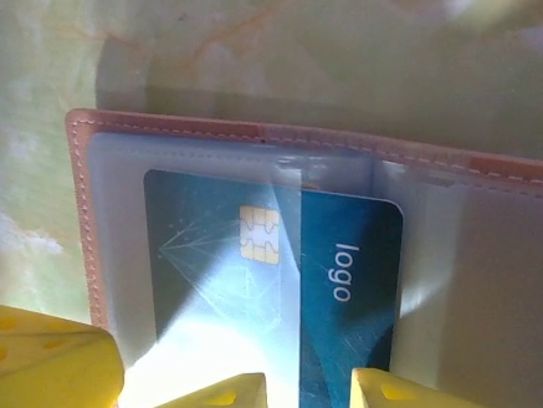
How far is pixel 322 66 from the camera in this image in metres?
0.092

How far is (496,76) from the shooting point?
76mm

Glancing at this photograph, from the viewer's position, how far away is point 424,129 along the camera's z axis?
85mm

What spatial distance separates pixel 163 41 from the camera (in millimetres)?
112

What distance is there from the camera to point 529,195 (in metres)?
0.074

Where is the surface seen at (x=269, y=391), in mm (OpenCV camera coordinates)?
(0, 42, 109)

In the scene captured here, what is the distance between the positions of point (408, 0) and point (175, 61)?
0.054 m

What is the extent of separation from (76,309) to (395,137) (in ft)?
0.399

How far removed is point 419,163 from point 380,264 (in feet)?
0.064

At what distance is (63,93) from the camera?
0.135 m

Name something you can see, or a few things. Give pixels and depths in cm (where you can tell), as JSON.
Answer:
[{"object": "teal credit card", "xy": [272, 260], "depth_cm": 9.8}, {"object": "clear sleeve", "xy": [210, 173]}]

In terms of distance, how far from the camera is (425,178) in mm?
82

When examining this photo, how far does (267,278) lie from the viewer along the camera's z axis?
0.100m

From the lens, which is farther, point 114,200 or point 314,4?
point 114,200

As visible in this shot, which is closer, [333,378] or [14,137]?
[333,378]

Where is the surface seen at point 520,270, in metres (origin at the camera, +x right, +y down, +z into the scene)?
(0.041, 0.011, 0.077)
